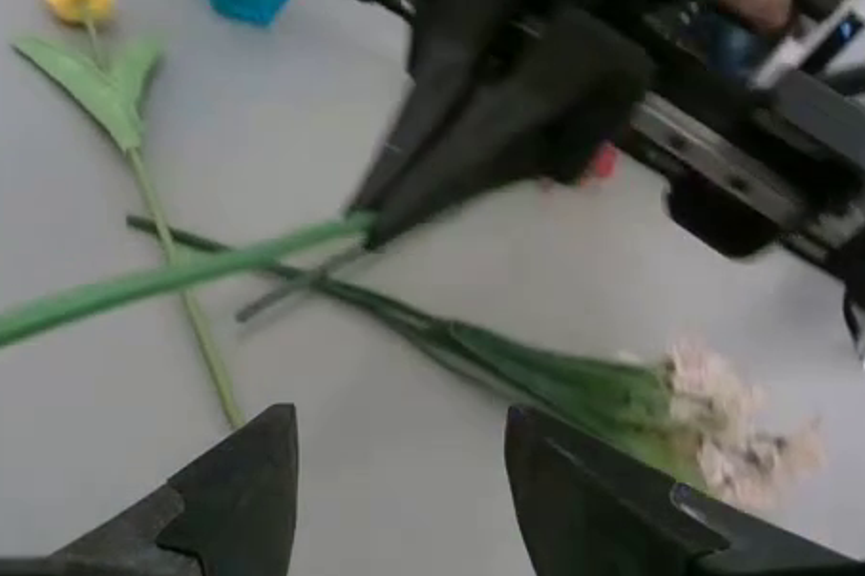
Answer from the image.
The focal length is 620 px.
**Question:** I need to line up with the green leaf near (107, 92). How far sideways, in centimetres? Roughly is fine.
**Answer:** 12 centimetres left

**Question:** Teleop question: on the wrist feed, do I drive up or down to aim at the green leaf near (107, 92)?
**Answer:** Up

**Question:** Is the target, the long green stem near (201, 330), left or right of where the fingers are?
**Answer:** Left

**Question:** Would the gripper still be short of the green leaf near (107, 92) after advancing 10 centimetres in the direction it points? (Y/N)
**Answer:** Y

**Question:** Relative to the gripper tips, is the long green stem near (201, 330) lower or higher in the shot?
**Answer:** Higher

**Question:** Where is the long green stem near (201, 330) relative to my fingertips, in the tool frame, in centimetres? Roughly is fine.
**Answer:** 6 centimetres left, 2 centimetres down, 12 centimetres forward

